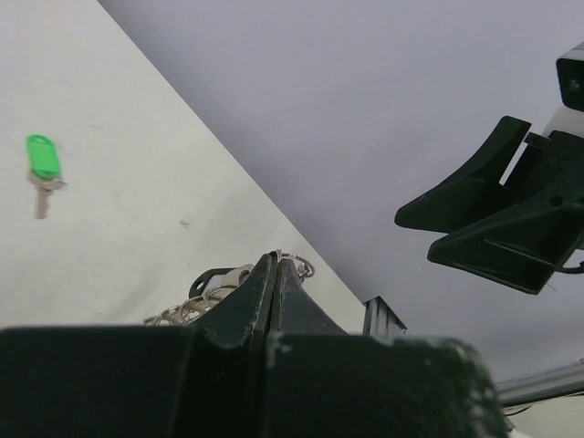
The segment joining the surface at <377, 365> and the surface at <439, 294> has a length of 67.5 centimetres.
The photo places the surface at <439, 294> at a depth of 64.3 centimetres.
Behind the surface at <29, 65>, at a greater camera distance, sits the surface at <563, 359>, by 27.8 centimetres.
The surface at <43, 316> is at a depth of 25.7 centimetres.
The Euclidean distance from the surface at <173, 19> to the surface at <563, 359> measures 87.2 centimetres.
The depth of the surface at <377, 365> is 3.2 centimetres.
The surface at <404, 144> and the surface at <43, 316> are 48.4 centimetres apart.
The distance from the camera to the surface at <173, 19> is 53.6 centimetres.
